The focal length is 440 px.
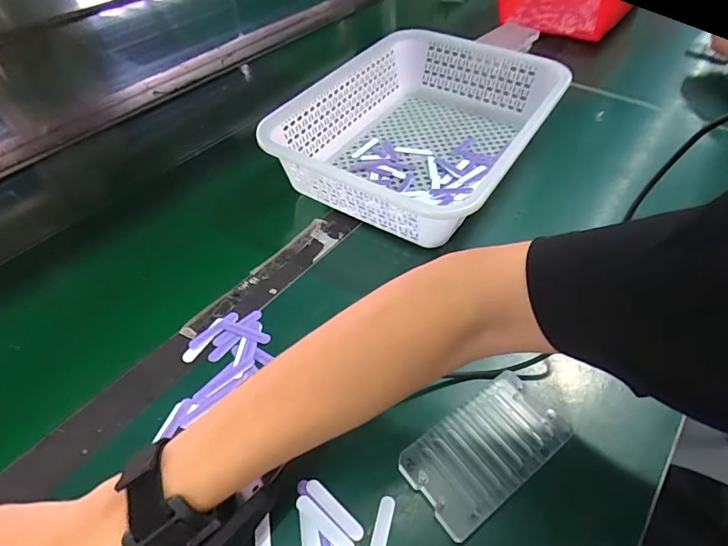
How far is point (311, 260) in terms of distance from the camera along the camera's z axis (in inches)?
18.99

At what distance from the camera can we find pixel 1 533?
237 mm

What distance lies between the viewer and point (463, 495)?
0.314 meters

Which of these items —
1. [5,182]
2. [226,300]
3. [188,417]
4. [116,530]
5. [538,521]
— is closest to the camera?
[116,530]

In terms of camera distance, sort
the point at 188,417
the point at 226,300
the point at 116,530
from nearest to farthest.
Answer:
the point at 116,530 < the point at 188,417 < the point at 226,300

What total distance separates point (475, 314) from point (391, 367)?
56 mm

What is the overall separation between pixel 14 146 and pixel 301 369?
0.653 m

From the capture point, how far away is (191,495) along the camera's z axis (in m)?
0.236

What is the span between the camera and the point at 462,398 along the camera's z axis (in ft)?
1.204

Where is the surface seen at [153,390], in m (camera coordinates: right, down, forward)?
(-0.180, 0.100, 0.380)

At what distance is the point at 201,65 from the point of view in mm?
838

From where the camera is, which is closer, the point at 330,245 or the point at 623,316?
the point at 623,316

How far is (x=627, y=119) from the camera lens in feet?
2.378

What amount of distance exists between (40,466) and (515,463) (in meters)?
0.358

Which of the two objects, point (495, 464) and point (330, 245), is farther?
point (330, 245)

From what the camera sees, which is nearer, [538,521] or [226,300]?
[538,521]

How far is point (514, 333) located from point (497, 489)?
135mm

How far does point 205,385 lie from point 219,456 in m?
0.154

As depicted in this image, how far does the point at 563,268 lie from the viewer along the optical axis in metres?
0.253

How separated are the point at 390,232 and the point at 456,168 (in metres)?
0.153

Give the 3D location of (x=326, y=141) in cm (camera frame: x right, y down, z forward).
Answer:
(-5.1, -17.9, 60.8)

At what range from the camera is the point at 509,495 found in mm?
316

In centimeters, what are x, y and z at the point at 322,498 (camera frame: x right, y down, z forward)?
(-3.0, 16.2, 32.0)
